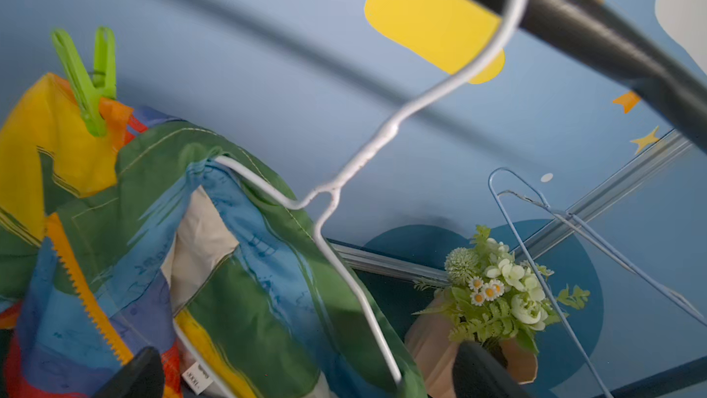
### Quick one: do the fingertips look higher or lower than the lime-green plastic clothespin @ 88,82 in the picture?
Lower

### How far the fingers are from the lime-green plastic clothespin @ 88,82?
17.0 cm

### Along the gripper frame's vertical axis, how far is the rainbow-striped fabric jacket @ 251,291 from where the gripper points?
Down: 5.1 cm

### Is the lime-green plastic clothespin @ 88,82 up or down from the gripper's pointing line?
Up

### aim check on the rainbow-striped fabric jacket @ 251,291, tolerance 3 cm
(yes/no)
No

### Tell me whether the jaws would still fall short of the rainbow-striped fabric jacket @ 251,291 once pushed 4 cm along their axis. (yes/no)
Yes

